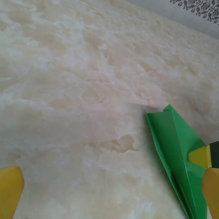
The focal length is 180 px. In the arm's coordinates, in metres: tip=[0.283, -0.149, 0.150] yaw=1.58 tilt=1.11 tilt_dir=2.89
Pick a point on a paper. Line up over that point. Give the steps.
Paper: at (173, 151)
Going straight down, the gripper lands at: (54, 204)
Offset right in the picture ≈ 0.146 m
Offset up in the picture ≈ 0.073 m
Picture right, in the arm's axes = (cos(yaw), sin(yaw)) = (cos(1.58), sin(1.58)) = (-0.009, 1.000)
Picture up, in the arm's axes = (-sin(yaw), cos(yaw)) = (-1.000, -0.009)
Move = offset right · picture right + offset up · picture up = 0.146 · (-0.009, 1.000) + 0.073 · (-1.000, -0.009) = (-0.074, 0.145) m
Goal = tip + move = (0.283, -0.149) + (-0.074, 0.145) = (0.209, -0.004) m
Distance to move = √((-0.074)² + 0.145²) = 0.163 m
Lined up to begin with (within 0.02 m)? 0.163 ≥ 0.02, so no
